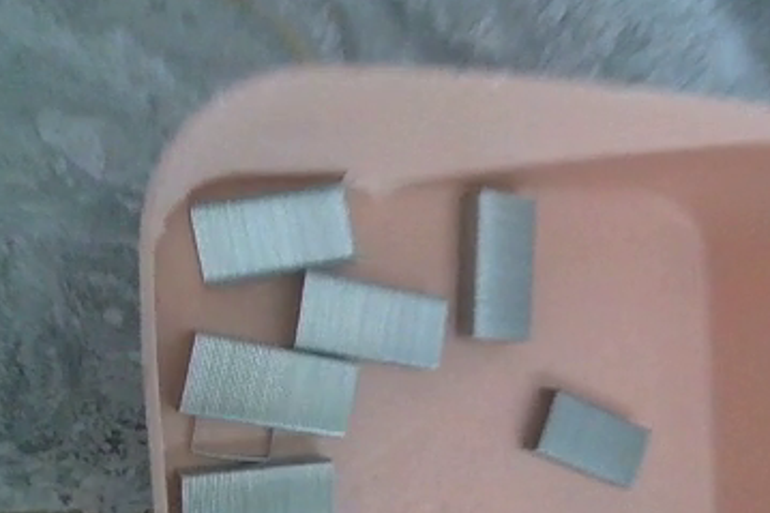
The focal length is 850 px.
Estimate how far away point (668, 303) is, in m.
0.178
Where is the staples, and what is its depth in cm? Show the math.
Location: (271, 385)
Edges: (188, 374), (353, 401)
Size in the image = √((353 − 188)² + (401 − 374)²) = 167 px
True size ≈ 2.6 cm
Distance = focal length × true size ÷ size in the image = 850 × 2.6 ÷ 167 = 13.2 cm
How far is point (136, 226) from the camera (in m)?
0.127
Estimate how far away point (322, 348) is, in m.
0.136
